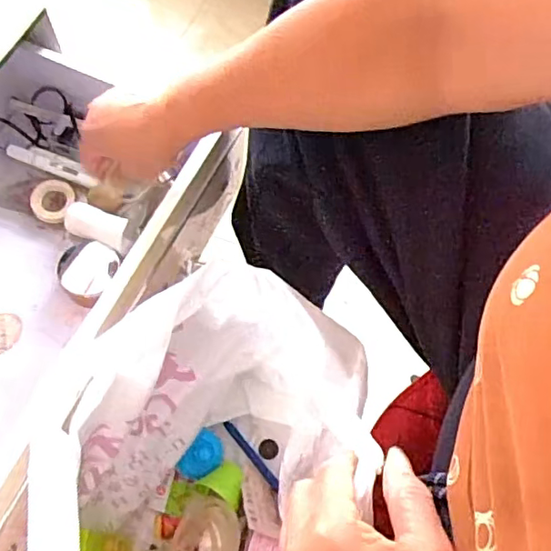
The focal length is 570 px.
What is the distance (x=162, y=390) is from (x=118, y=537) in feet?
0.67

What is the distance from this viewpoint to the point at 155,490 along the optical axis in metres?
0.67

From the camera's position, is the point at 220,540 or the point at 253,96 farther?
the point at 220,540

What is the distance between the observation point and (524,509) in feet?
0.63

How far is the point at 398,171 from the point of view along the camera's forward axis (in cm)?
41.7

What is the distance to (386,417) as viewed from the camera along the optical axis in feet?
1.51

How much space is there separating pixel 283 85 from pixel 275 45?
2.4cm

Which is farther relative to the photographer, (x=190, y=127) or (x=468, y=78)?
(x=190, y=127)

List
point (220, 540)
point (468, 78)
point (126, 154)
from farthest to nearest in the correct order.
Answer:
point (220, 540) > point (126, 154) > point (468, 78)

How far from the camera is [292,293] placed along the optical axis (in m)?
0.50

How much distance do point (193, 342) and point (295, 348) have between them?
114 millimetres

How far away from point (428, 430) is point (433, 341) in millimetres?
80

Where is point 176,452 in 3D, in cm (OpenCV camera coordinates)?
(-11.3, 20.3, 65.9)

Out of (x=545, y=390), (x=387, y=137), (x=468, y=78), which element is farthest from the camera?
(x=387, y=137)

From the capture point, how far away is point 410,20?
315 millimetres

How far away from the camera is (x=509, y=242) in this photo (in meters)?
0.40

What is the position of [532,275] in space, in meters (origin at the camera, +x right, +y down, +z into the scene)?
(0.098, 0.000, 0.219)

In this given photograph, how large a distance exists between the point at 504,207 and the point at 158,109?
255 millimetres

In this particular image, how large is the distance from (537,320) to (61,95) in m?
0.62

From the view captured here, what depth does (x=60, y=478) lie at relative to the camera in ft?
1.33

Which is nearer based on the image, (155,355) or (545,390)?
(545,390)

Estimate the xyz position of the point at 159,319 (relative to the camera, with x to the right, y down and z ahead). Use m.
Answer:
(-0.094, 0.036, 0.468)

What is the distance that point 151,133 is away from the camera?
43.8 cm
